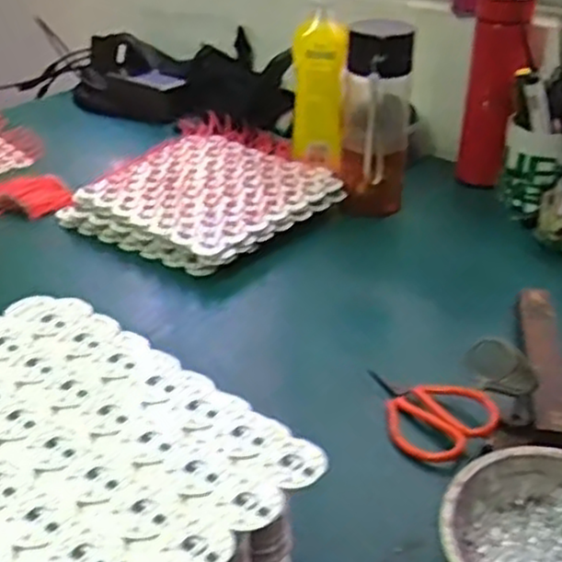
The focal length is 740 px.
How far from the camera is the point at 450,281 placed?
77.0cm

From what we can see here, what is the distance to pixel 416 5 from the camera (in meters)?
0.966

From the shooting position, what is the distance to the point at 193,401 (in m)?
0.378

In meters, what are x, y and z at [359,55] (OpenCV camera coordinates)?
(0.081, -0.230, 0.767)

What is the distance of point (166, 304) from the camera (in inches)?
29.88

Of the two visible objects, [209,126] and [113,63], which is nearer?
[209,126]

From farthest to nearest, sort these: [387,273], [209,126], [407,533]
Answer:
1. [209,126]
2. [387,273]
3. [407,533]

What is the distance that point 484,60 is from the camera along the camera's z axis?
0.825 metres

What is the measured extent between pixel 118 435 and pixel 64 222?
510 mm

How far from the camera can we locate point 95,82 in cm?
118.1

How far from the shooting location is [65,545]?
29.9cm

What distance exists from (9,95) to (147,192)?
606 millimetres

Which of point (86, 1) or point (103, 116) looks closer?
point (103, 116)

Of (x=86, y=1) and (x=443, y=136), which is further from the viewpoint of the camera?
(x=86, y=1)

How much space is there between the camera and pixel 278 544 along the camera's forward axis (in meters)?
0.403

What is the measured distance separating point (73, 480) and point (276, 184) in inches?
21.37

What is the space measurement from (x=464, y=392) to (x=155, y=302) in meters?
0.347

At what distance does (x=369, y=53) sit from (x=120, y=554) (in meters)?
0.589

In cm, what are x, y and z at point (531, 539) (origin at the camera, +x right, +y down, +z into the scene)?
(15.4, 15.9, 44.0)

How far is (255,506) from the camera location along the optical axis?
317 mm

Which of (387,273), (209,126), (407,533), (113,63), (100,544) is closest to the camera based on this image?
(100,544)

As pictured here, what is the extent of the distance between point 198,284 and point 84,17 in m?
0.780

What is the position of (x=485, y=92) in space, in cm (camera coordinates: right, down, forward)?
(23.2, -21.4, 84.3)
